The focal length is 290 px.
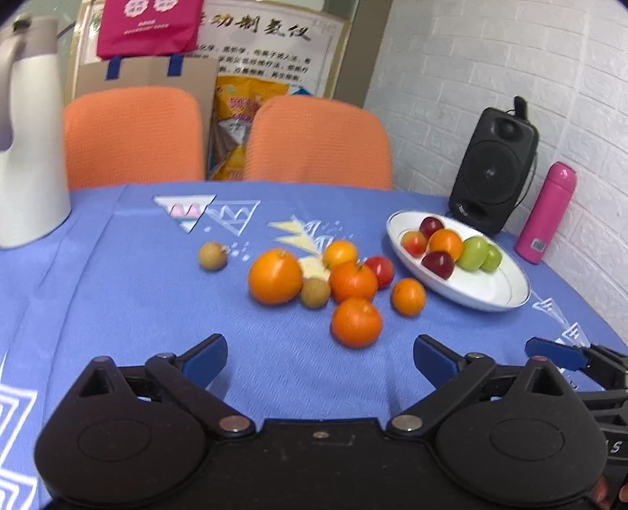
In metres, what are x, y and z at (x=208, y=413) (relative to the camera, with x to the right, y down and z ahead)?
(-0.029, 0.036, 0.062)

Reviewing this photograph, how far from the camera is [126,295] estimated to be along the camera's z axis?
199 mm

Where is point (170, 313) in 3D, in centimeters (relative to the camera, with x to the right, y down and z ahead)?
(-11.5, 3.3, 19.9)

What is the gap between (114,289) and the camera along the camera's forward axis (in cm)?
20.0

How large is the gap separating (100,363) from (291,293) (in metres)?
0.158

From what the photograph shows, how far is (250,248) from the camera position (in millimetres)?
294

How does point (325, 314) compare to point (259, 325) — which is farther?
point (325, 314)

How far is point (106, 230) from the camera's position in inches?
10.17

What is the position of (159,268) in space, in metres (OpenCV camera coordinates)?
(-0.148, 0.000, 0.236)

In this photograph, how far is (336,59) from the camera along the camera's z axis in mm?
873

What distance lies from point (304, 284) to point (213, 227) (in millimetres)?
146

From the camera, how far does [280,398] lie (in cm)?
16.7

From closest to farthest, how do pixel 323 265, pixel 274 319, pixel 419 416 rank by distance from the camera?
pixel 419 416 → pixel 274 319 → pixel 323 265

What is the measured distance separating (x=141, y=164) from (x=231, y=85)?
0.499m

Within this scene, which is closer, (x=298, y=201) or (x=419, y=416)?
(x=419, y=416)

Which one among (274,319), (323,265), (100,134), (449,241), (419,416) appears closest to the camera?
(419,416)

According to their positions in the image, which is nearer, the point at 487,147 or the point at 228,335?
the point at 228,335

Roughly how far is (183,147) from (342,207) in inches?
13.22

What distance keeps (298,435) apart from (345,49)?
1158mm

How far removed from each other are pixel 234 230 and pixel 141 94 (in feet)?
1.329

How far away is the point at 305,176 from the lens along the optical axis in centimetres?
59.9

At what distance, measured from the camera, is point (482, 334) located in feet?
0.851

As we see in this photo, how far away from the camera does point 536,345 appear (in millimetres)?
190
